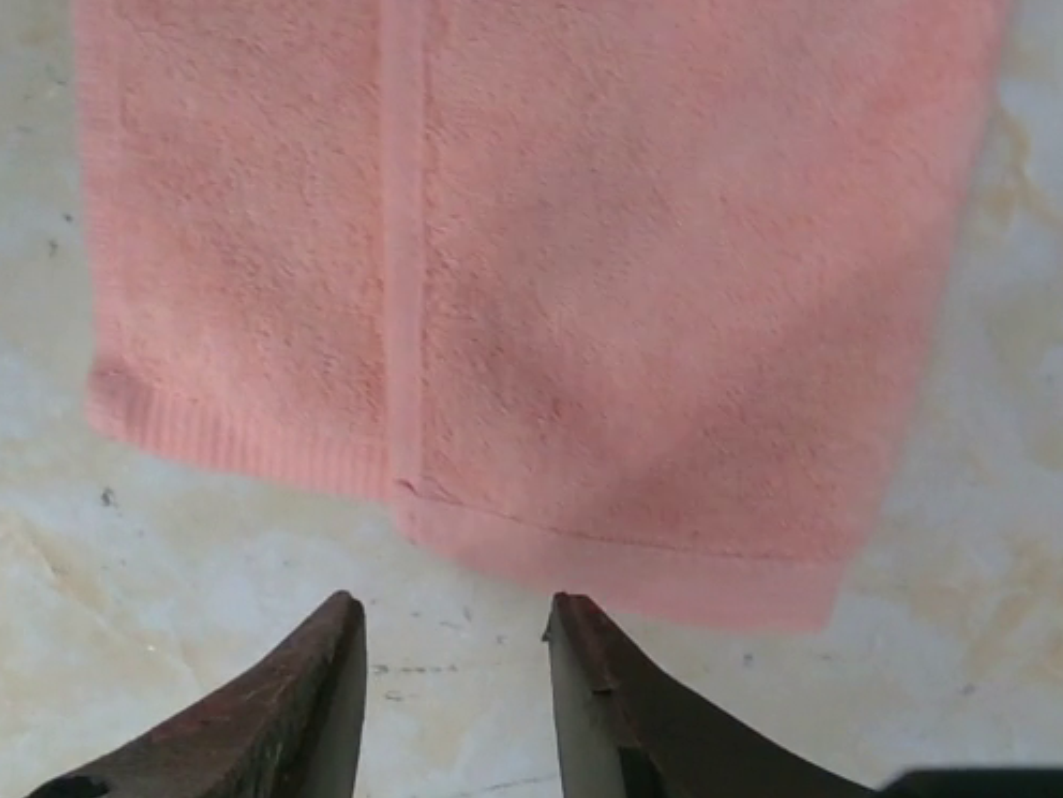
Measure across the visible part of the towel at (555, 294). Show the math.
Real size ≈ 15.6 cm
Endpoints: (97, 294), (939, 294)
Size in the image = 939 - 97 = 842 px
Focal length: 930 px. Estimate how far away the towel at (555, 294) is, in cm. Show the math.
Depth = focal length × real size / size in the image = 930 × 15.6 / 842 = 17.2 cm
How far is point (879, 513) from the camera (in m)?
0.187
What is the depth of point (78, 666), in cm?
20.5
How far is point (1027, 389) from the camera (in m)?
0.176
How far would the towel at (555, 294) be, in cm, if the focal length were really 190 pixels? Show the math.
Depth = focal length × real size / size in the image = 190 × 15.6 / 842 = 3.5 cm
